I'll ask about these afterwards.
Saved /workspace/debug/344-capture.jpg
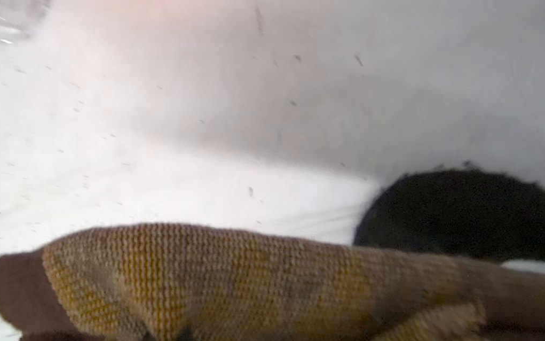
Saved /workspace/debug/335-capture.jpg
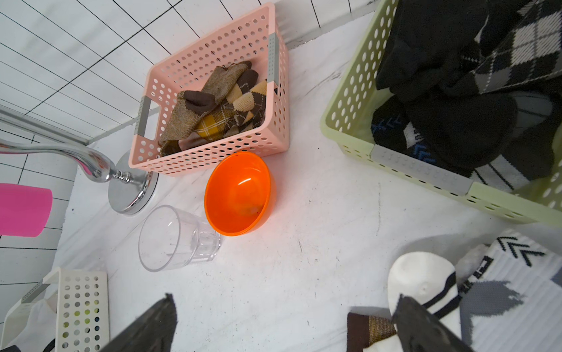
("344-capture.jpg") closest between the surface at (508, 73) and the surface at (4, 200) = surface at (508, 73)
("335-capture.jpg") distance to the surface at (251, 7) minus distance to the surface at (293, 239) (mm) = 79
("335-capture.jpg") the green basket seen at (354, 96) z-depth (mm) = 277
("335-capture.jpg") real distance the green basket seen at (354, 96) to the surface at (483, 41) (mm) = 138
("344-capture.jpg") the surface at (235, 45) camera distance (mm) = 195
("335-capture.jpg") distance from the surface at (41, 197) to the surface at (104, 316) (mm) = 235
